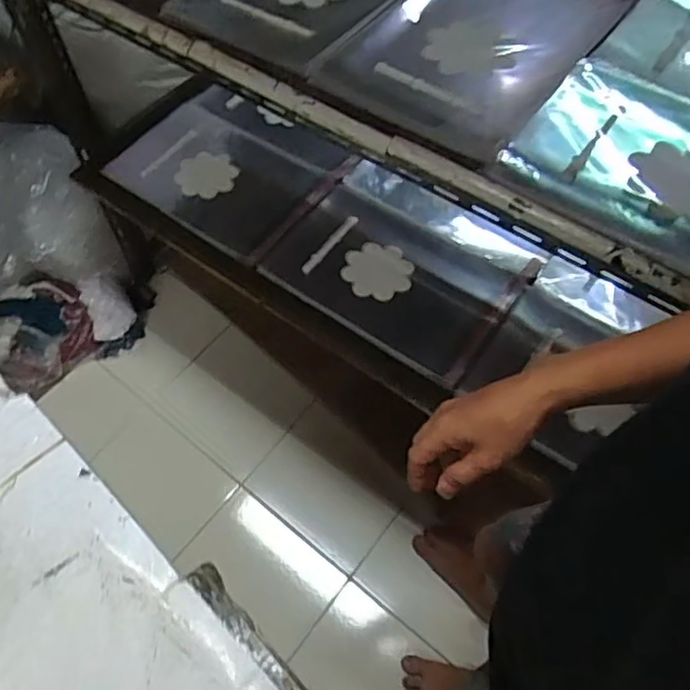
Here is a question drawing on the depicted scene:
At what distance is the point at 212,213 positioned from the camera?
3.818 feet

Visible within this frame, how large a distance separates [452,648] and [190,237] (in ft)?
3.059

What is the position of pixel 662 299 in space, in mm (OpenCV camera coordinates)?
(315, -47, 648)

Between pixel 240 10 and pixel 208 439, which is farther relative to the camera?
pixel 208 439

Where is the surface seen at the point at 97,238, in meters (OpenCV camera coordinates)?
(-0.597, -0.257, 1.465)

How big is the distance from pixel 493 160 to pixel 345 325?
1.341ft

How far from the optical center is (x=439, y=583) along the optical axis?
132.3 cm

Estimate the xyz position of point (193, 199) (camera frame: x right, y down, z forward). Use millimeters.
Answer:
(-289, -279, 1169)

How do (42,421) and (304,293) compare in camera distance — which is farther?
(304,293)

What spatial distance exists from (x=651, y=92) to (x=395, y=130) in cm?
31.7

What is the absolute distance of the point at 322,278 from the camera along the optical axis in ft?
3.593

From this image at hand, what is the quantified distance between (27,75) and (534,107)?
0.911 metres

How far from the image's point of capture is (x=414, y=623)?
128.5 cm

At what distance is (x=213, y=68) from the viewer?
788mm

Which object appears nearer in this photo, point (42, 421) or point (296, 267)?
point (42, 421)

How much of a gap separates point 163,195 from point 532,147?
71.9cm

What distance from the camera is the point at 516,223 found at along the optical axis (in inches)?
27.01

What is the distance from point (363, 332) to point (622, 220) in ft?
1.485

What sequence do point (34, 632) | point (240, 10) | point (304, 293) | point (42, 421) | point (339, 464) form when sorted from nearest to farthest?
point (34, 632) < point (42, 421) < point (240, 10) < point (304, 293) < point (339, 464)

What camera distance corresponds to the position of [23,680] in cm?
47.0

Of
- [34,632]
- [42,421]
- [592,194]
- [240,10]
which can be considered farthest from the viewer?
[240,10]

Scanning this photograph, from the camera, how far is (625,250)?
635 millimetres

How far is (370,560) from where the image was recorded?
1.344m
